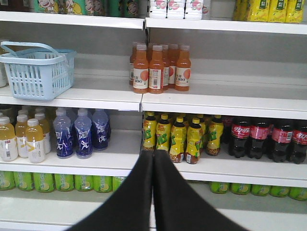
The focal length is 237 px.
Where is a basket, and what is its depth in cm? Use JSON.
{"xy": [36, 76], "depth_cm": 81.6}
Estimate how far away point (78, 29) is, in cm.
114.2
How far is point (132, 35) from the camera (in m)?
1.146
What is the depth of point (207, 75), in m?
1.194
